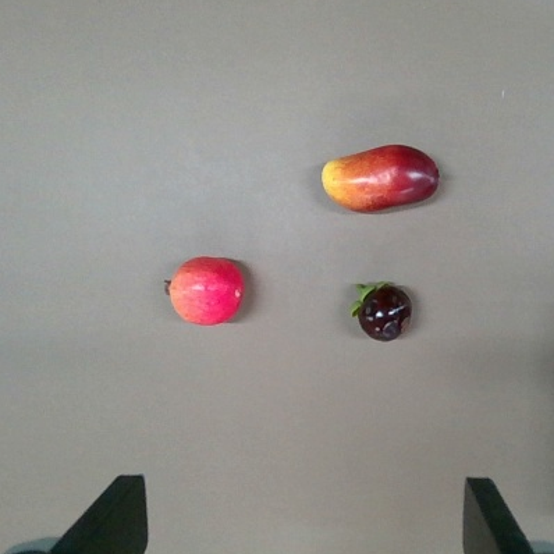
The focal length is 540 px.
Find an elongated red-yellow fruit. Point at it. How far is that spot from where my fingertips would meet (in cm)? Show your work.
Where the fingertips would meet: pixel (304, 505), depth ≈ 16.4 cm
Elongated red-yellow fruit: pixel (394, 176), depth ≈ 54.5 cm
Ahead = object depth - fingertip depth = 54.5 - 16.4 = 38.1 cm
Right of the fingertips ≈ 6.7 cm
Down from the fingertips ≈ -18.8 cm
Distance = sqrt(ahead^2 + right^2 + down^2) = sqrt(38.1^2 + 6.7^2 + (-18.8)^2) = 43.0 cm
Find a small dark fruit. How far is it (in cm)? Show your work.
Location: (382, 308)
Edges: (352, 311), (411, 311)
Span in pixels = 411 - 352 = 59 px
Physical span ≈ 6.3 cm
Depth = focal length * physical span / span in pixels = 540 * 6.3 / 59 = 57.7 cm
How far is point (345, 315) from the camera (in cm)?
62.9
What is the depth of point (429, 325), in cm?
62.0
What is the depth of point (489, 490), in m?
0.14
